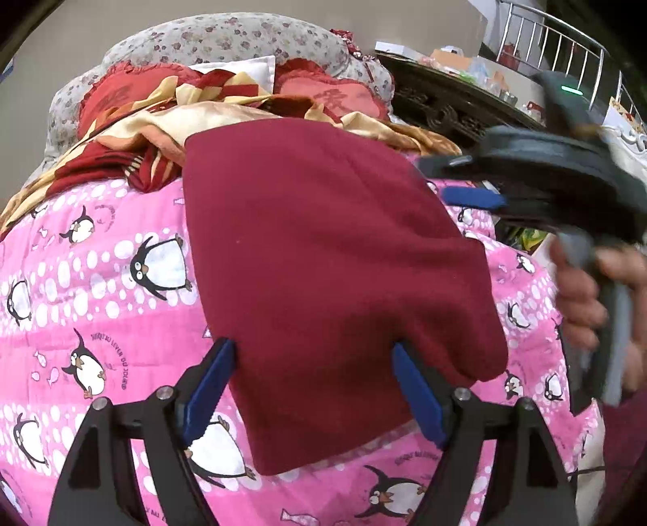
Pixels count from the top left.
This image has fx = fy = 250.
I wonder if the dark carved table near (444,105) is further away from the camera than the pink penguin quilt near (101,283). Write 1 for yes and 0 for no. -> 1
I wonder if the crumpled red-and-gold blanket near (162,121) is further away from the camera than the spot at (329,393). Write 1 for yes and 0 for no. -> 1
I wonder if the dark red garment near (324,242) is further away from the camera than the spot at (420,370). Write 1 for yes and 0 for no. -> 1
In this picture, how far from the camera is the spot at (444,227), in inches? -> 7.0 inches
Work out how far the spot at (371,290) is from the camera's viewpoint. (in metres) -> 0.133 metres
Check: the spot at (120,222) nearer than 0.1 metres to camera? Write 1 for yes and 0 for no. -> 0
